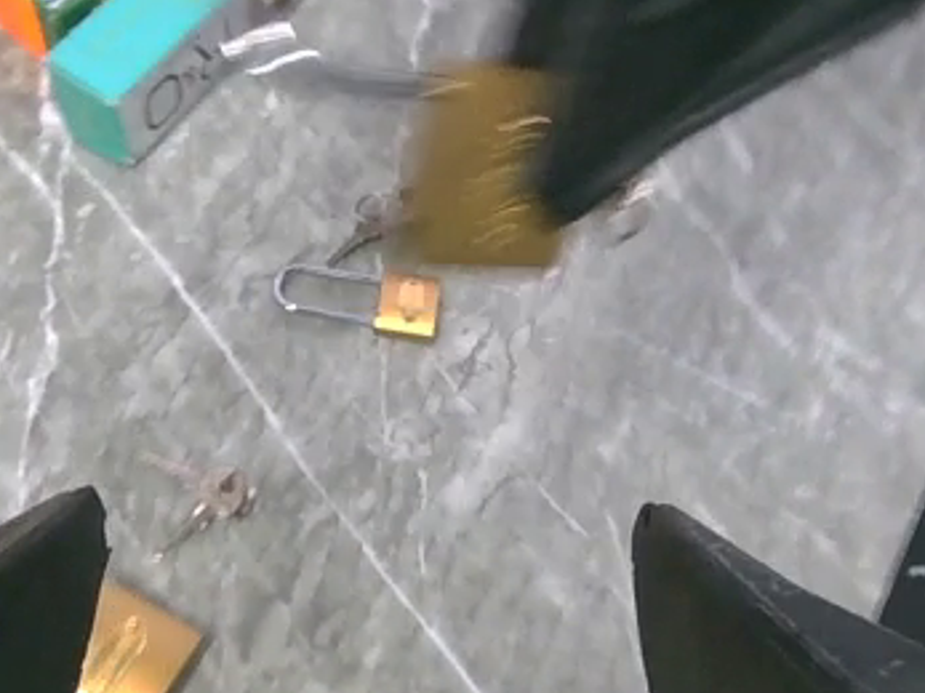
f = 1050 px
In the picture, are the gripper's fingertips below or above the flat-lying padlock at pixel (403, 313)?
below
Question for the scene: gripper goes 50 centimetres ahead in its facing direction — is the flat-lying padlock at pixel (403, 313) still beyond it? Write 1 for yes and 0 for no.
0
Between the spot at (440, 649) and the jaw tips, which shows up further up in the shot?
the jaw tips
